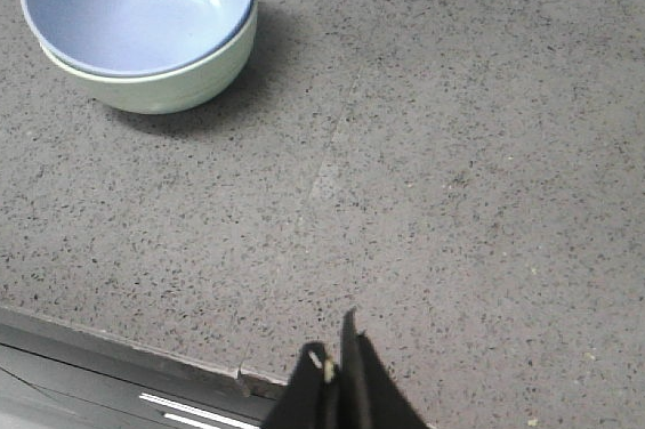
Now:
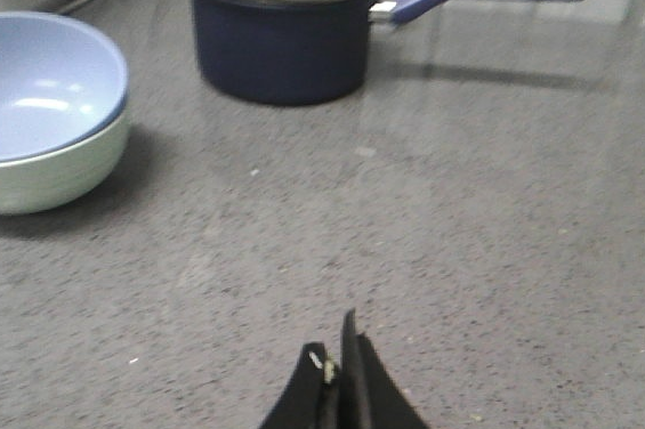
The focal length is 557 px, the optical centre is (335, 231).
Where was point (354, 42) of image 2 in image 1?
out of view
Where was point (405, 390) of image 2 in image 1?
[524, 322]
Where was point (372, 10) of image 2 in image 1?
out of view
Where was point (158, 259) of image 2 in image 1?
[291, 166]
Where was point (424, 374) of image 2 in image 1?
[544, 308]
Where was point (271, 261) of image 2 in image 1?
[398, 174]
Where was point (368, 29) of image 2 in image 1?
out of view
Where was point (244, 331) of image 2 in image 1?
[374, 249]
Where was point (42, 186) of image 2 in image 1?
[186, 93]
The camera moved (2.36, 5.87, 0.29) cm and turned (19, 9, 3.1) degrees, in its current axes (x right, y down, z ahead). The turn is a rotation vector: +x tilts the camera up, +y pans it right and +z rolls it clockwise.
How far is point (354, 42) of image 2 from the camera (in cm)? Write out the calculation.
Same point in image 1: out of view, so can't triangulate
Depth by eye ≈ 46.6 cm
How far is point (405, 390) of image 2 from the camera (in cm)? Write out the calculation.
Same point in image 1: (524, 322)
Lens distortion: small
With the camera's turn undone = (524, 322) rotated by (-19, -9, -3.1) degrees = (456, 513)
Shift in y = 513 - 390 = 123 px
Pixels from centre = 513 - 231 = 282 px
Depth = (focal length * move down - pixels from centre * move ahead) / shift = (557 * 5.87 - 282 * 0.29) / 123 = (3269.59 - 81.78) / 123 = 3187.81 / 123 = 25.9 cm
